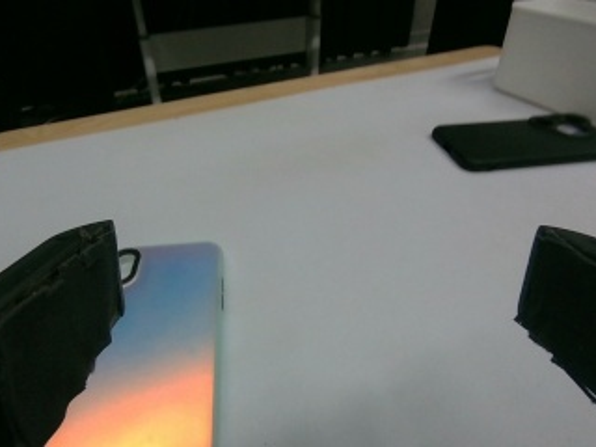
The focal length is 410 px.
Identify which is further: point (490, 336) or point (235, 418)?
point (490, 336)

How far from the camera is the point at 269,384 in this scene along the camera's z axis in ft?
0.65

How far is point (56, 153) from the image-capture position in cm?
37.0

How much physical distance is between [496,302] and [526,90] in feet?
1.11

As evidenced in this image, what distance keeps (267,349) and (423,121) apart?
12.66 inches

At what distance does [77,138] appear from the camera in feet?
1.29

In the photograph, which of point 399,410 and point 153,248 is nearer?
point 399,410

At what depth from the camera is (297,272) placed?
25.8 centimetres

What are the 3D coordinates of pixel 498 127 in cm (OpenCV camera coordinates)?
(19.8, -9.5, 40.7)

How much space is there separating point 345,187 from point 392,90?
23.1 cm

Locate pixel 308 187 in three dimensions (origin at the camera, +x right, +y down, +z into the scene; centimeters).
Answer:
(0.8, -3.0, 33.3)

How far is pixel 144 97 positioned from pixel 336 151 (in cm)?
171.6

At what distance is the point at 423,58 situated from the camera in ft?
2.21

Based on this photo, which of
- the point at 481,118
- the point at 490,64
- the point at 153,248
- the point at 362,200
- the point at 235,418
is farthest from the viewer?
the point at 490,64

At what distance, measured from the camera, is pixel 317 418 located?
18.6 cm

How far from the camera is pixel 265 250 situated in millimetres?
273

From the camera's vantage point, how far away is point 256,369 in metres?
0.20

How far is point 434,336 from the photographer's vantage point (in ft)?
0.73

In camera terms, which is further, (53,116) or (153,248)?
(53,116)

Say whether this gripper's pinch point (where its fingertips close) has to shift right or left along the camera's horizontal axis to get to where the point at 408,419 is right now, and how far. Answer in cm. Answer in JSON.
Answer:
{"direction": "right", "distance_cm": 4.5}

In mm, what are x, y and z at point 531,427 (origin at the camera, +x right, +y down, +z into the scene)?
(106, 93, 186)

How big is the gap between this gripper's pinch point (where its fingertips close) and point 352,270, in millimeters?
151

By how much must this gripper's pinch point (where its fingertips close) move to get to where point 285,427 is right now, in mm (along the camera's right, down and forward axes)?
(-11, 85, 69)

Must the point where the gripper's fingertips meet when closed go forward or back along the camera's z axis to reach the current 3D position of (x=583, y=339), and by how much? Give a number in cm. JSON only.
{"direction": "back", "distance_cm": 3.7}

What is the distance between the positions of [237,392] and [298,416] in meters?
0.03

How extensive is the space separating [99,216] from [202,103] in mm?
261

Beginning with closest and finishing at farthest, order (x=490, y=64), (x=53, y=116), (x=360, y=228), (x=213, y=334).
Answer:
(x=213, y=334), (x=360, y=228), (x=490, y=64), (x=53, y=116)
